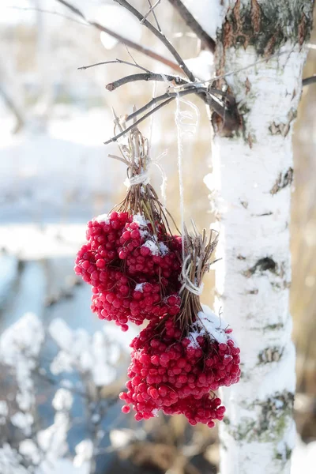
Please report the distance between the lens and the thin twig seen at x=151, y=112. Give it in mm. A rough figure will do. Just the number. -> 762
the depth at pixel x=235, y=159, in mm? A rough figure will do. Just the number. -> 891
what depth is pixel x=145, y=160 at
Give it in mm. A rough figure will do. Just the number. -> 812
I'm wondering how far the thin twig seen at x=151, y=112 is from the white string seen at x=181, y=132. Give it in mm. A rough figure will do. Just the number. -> 60
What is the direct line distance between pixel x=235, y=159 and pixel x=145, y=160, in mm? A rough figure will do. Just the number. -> 139
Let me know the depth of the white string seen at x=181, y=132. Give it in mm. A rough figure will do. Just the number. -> 809
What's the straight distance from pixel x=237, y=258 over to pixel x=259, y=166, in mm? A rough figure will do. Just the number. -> 126
